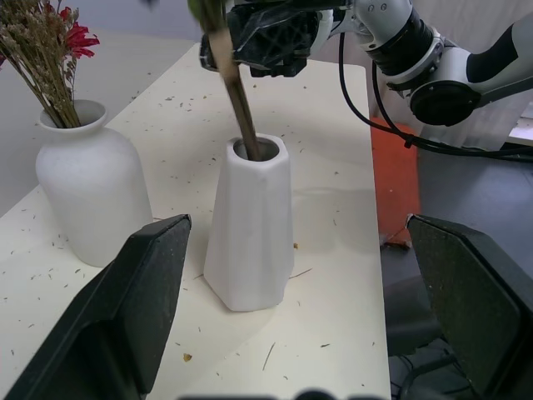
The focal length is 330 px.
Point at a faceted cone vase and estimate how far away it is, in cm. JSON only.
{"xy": [248, 225], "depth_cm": 21.5}
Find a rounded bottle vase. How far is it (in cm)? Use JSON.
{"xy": [86, 193], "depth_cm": 23.8}
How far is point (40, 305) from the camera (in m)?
0.26
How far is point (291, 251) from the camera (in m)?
0.25
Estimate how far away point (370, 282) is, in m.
0.30
